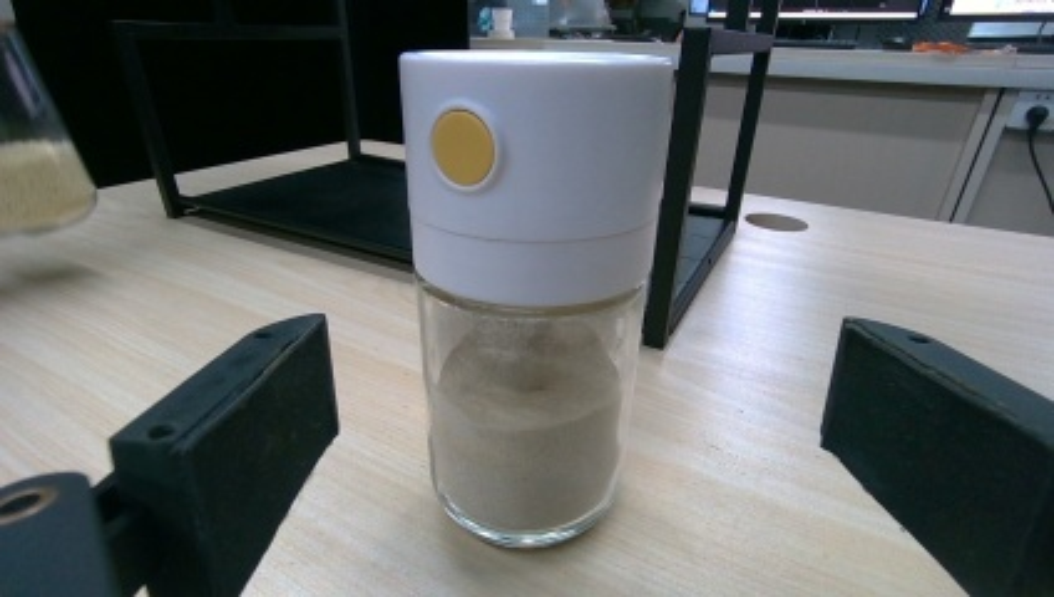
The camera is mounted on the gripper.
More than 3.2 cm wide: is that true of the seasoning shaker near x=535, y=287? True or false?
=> true
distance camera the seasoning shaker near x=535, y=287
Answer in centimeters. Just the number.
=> 11.0
